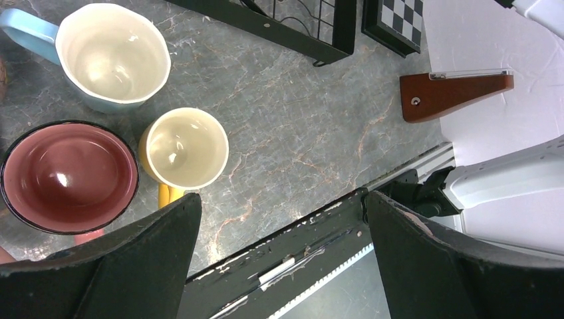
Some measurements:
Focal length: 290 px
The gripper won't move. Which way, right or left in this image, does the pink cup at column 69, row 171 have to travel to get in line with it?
Right.

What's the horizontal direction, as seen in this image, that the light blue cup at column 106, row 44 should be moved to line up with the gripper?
Right.

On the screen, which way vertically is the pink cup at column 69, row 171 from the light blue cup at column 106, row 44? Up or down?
Down.

